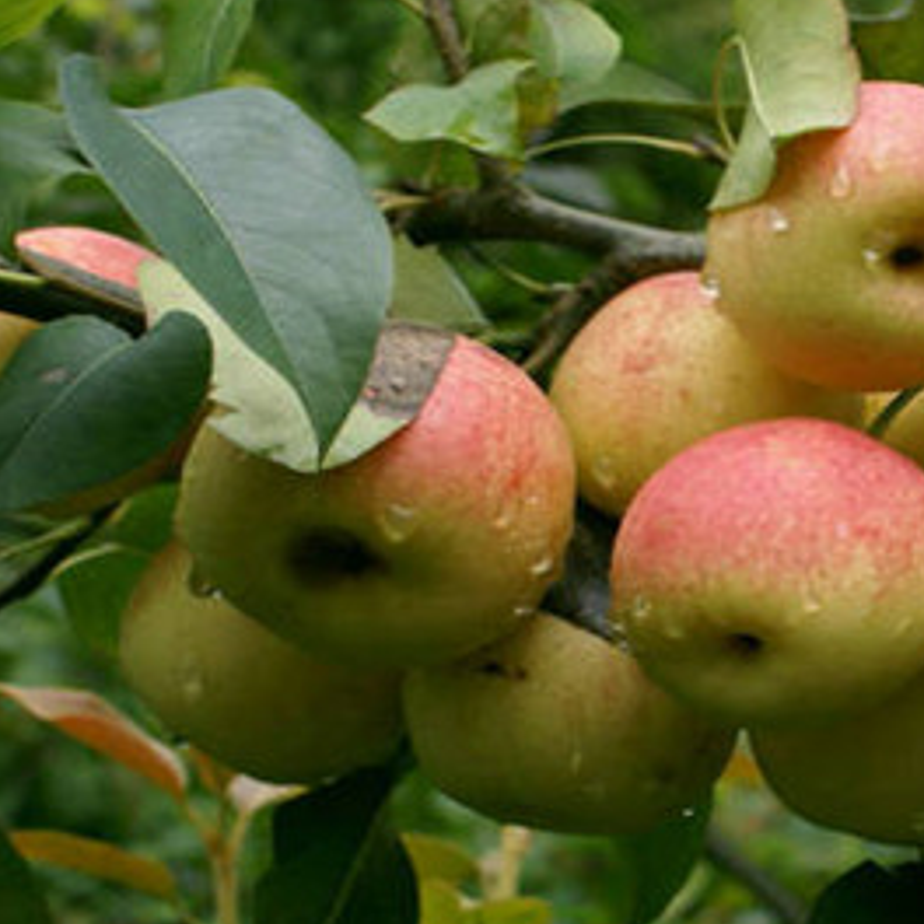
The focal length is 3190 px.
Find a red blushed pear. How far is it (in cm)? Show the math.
Location: (397, 523)
Opposite edges: (201, 575), (572, 470)
Span in the image = sqrt((572 - 201)**2 + (575 - 470)**2) = 386 px
Actual span ~ 7.2 cm
Depth = focal length * actual span / span in the image = 3190 * 7.2 / 386 = 59.5 cm
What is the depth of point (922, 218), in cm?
60.3
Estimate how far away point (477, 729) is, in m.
0.623
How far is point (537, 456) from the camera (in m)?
0.610
